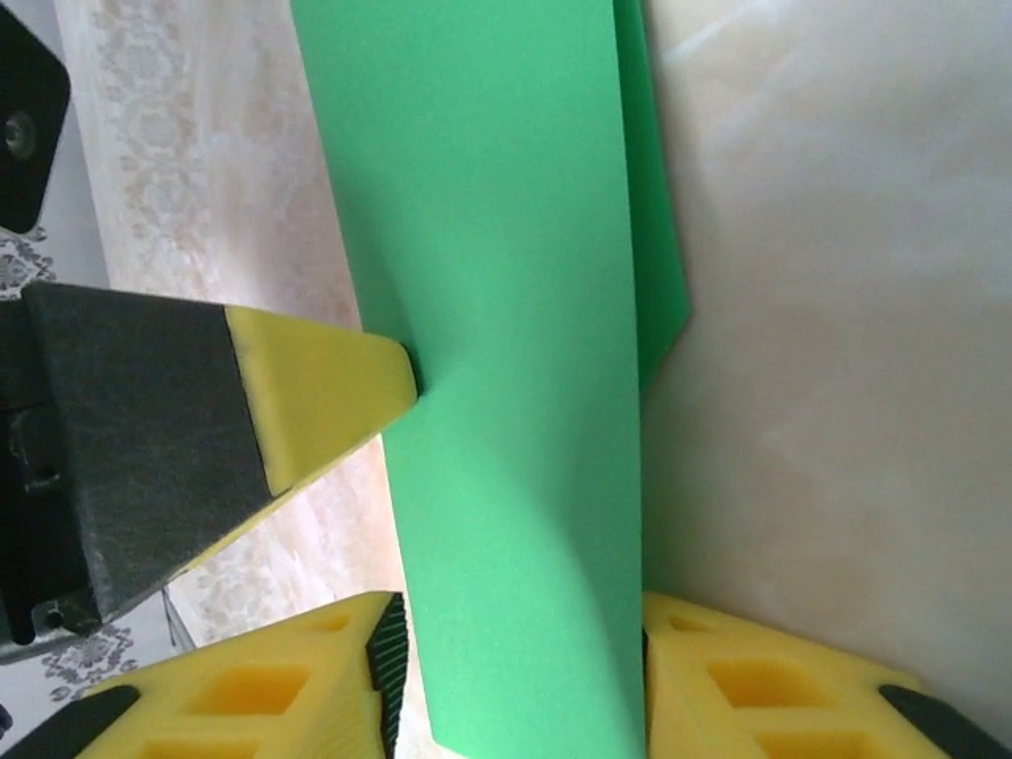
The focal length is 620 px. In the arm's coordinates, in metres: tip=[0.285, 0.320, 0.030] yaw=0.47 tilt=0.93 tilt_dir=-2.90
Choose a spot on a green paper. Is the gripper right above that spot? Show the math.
Green paper: at (468, 114)
Where the gripper would land: (581, 586)
Error right in the picture ≈ -0.031 m
Error up in the picture ≈ 0.075 m
Picture right, in the arm's axes = (cos(yaw), sin(yaw)) = (cos(0.47), sin(0.47)) = (0.892, 0.453)
Picture up, in the arm's axes = (-sin(yaw), cos(yaw)) = (-0.453, 0.892)
Move = error right × picture right + error up × picture up = -0.031 × (0.892, 0.453) + 0.075 × (-0.453, 0.892) = (-0.062, 0.053) m
Target = tip + move = (0.285, 0.320) + (-0.062, 0.053) = (0.223, 0.373) m
Distance to move = √((-0.062)² + 0.053²) = 0.082 m
Lined up (within 0.02 m)? 0.082 ≥ 0.02, so no
